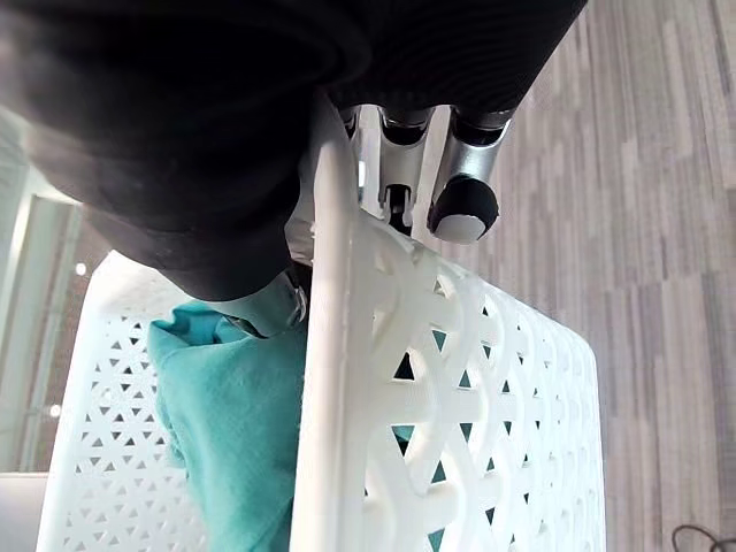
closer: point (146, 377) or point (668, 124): point (146, 377)
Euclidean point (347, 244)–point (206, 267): 3.0 cm
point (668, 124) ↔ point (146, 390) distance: 106.3 cm
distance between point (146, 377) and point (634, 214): 101.7 cm
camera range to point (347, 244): 6.2 cm
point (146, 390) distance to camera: 21.6 cm
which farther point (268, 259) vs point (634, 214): point (634, 214)
